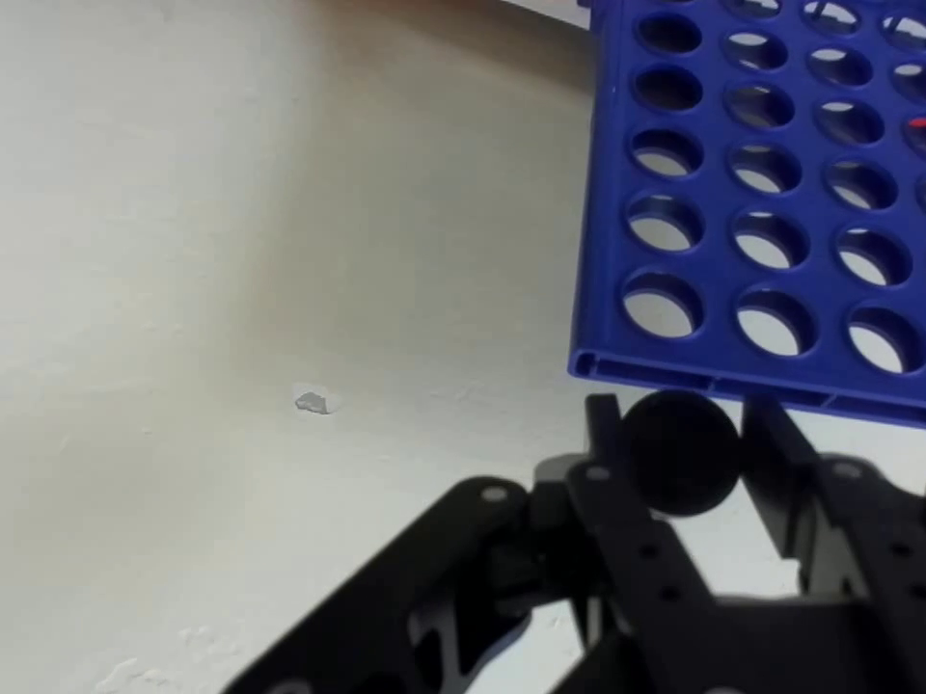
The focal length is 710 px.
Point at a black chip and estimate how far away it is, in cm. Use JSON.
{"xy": [679, 466], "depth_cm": 16.9}
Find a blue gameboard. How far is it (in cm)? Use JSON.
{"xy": [912, 225], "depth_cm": 23.1}
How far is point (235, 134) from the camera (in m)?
0.337
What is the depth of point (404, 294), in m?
0.327
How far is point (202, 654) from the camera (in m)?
0.237
